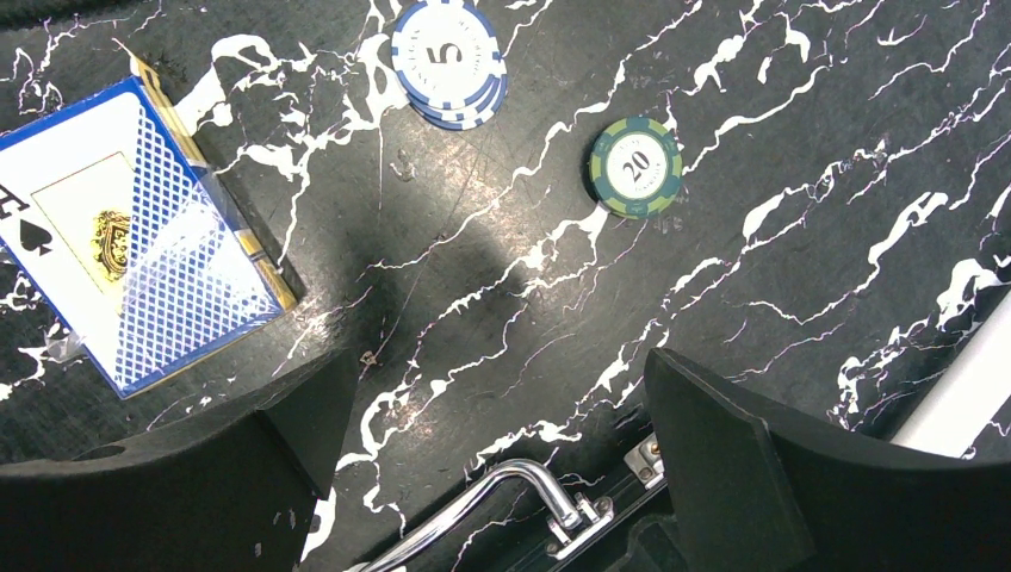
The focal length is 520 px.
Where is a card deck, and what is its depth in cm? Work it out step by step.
Position in the image: (131, 240)
Edges: (54, 114), (201, 359)
Span in pixels = √((201 − 54)² + (359 − 114)²) = 286 px
True span ≈ 9.1 cm
Distance = focal length × true span / span in pixels = 520 × 9.1 / 286 = 16.5 cm
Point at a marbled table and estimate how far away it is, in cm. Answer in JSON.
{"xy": [775, 240], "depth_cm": 24.5}
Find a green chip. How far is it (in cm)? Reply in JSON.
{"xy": [637, 165], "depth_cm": 21.4}
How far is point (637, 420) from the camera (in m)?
0.247
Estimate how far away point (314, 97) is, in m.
0.196
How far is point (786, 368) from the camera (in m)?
0.258
